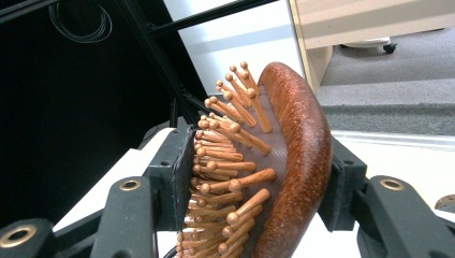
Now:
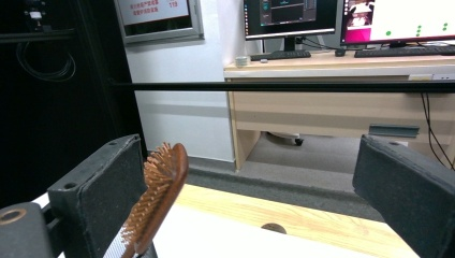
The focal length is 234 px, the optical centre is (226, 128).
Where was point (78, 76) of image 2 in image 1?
[118, 30]
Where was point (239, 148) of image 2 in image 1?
[312, 72]
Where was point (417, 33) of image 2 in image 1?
out of view
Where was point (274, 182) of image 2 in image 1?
[363, 105]
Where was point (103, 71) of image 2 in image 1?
[139, 16]
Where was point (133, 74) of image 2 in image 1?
[172, 12]
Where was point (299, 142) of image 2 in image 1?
[391, 48]
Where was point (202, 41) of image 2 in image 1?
out of view
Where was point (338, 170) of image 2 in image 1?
out of view
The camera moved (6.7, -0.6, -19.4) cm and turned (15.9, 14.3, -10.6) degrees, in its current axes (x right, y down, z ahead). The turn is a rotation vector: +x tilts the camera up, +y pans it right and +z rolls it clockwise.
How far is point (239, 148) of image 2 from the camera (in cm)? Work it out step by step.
In image 1: (312, 72)
Lens distortion: small
Corrected for the turn = (312, 72) rotated by (-15.9, -14.3, 10.6) degrees = (251, 149)
Parallax in x = 251 - 239 = 12 px
Pixels from centre = 251 - 226 = 25 px
Depth = (focal length * move right - pixels from centre * move ahead) / parallax = (234 * 6.7 - 25 * (-19.4)) / 12 = (1567.8 - (-485)) / 12 = 2052.8 / 12 = 171.1 cm
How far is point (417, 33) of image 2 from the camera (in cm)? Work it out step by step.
In image 1: out of view, so can't triangulate
Depth: about 124.5 cm
